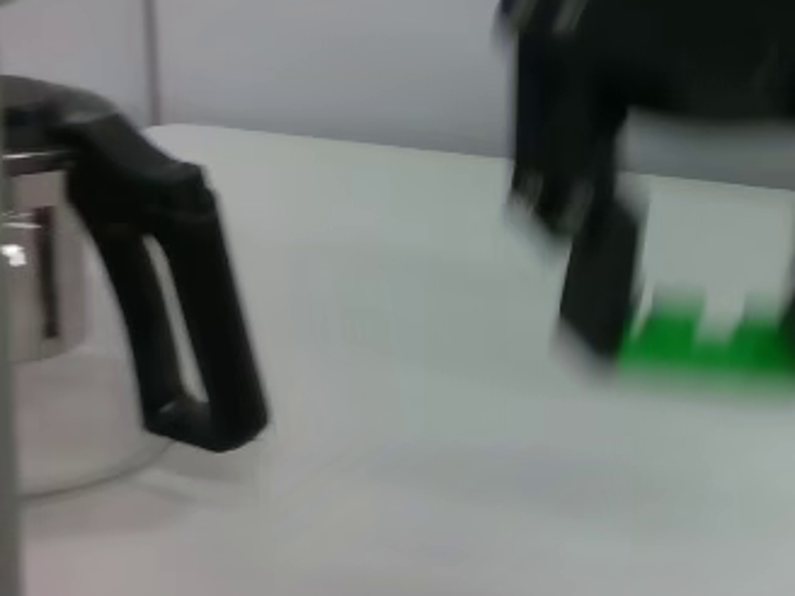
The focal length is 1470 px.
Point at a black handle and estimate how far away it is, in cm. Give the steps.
Pixel: (134, 195)
Endpoints: (114, 113), (226, 451)
Size in pixels = √((226 − 114)² + (451 − 113)²) = 356 px
Actual size ≈ 11.1 cm
Distance from the camera = focal length × actual size ÷ size in pixels = 1470 × 11.1 ÷ 356 = 45.8 cm
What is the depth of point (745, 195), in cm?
82.8
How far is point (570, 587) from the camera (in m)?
0.449
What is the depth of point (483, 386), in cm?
57.6
